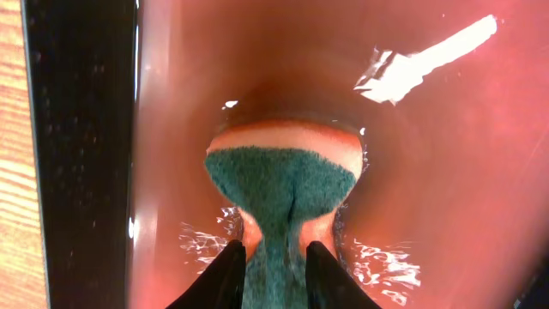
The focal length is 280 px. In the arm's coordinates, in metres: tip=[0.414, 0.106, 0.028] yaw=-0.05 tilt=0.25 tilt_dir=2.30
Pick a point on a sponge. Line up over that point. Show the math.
Sponge: at (279, 171)
Going straight down, the gripper lands at: (272, 253)
Offset right in the image ≈ 0.002 m
Offset up in the image ≈ 0.031 m
Image right, in the arm's axes = (cos(yaw), sin(yaw)) = (cos(-0.05), sin(-0.05)) = (0.999, -0.050)
Image up, in the arm's axes = (-sin(yaw), cos(yaw)) = (0.050, 0.999)
Move = offset right × image right + offset up × image up = 0.002 × (0.999, -0.050) + 0.031 × (0.050, 0.999) = (0.004, 0.031) m
Target = tip + move = (0.414, 0.106) + (0.004, 0.031) = (0.418, 0.137) m
Length of the move = √(0.004² + 0.031²) = 0.031 m
Lined up before the move (within 0.02 m)? 0.031 ≥ 0.02, so no
